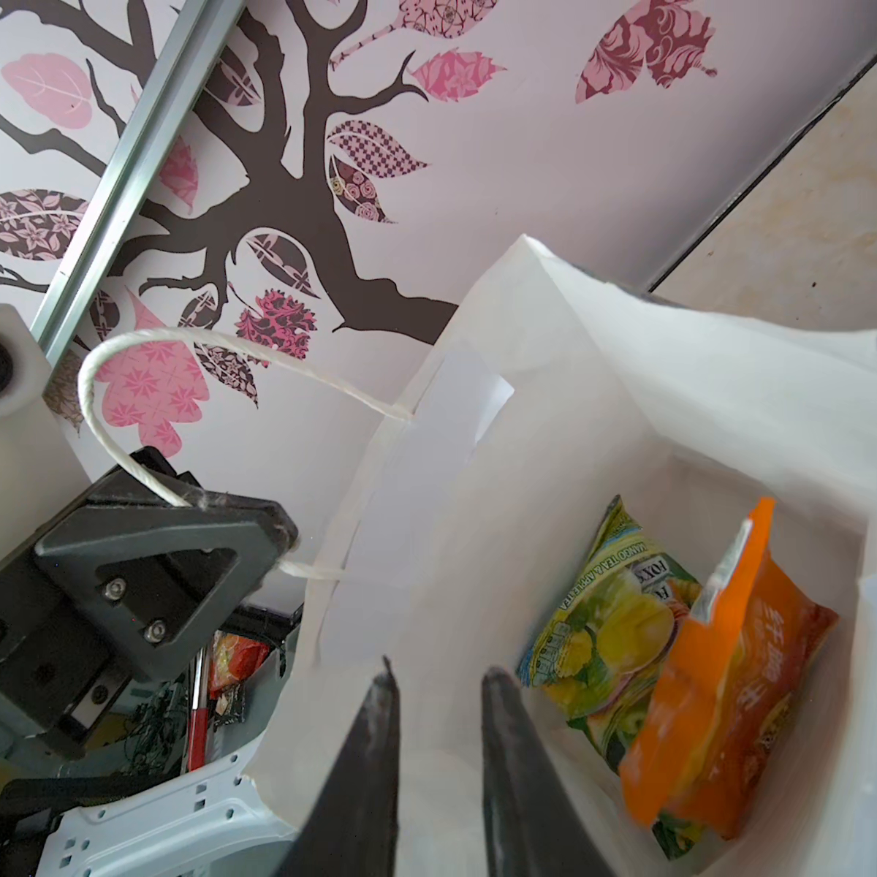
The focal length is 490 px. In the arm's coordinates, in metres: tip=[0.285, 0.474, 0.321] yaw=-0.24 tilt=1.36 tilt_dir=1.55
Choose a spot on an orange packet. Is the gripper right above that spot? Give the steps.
Orange packet: pixel (756, 628)
Where the gripper would land: (852, 851)
Gap right in the image ≈ 0.026 m (as if seen from straight overhead; perspective puts the point's pixel left of the landing spot)
Gap up in the image ≈ 0.059 m
Image right, in the arm's axes = (cos(yaw), sin(yaw)) = (cos(-0.24), sin(-0.24)) = (0.971, -0.238)
Image up, in the arm's axes = (-sin(yaw), cos(yaw)) = (0.238, 0.971)
Move = gap right × image right + gap up × image up = 0.026 × (0.971, -0.238) + 0.059 × (0.238, 0.971) = (0.039, 0.051) m
Target = tip + move = (0.285, 0.474) + (0.039, 0.051) = (0.324, 0.525) m
Length of the move = √(0.039² + 0.051²) = 0.064 m
Lined up (within 0.02 m)? 0.064 ≥ 0.02, so no
